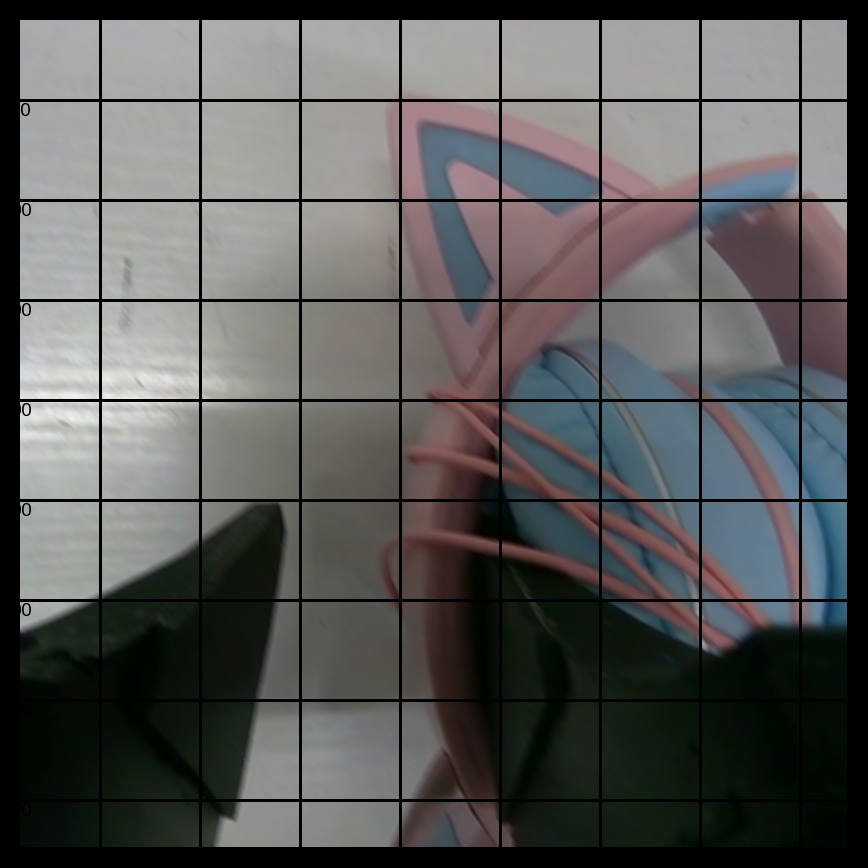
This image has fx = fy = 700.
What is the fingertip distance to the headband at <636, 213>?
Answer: About 3.2 inches.
